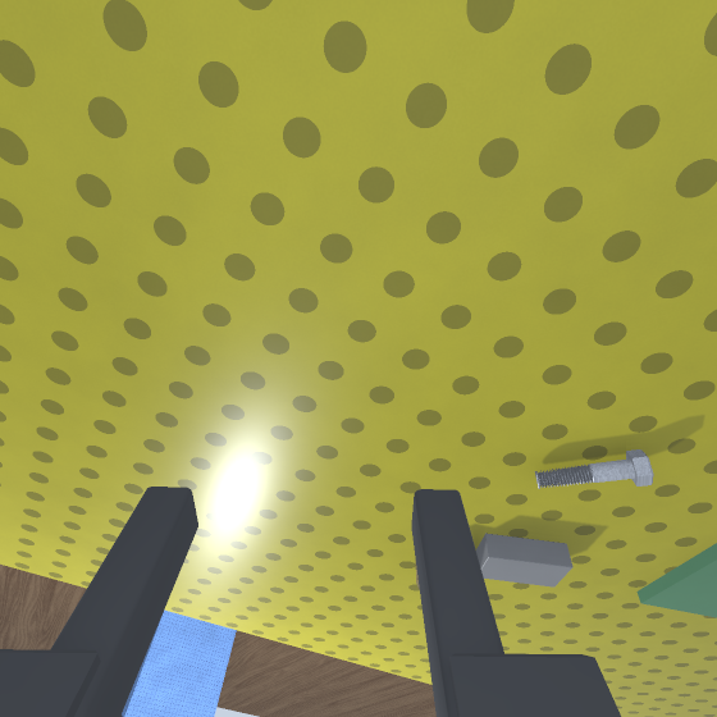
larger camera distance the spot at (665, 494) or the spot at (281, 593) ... The spot at (281, 593)
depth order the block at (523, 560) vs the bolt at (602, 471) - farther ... The block
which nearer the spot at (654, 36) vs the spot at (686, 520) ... The spot at (654, 36)
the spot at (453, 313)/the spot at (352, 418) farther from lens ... The spot at (352, 418)
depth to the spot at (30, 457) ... 0.289 m
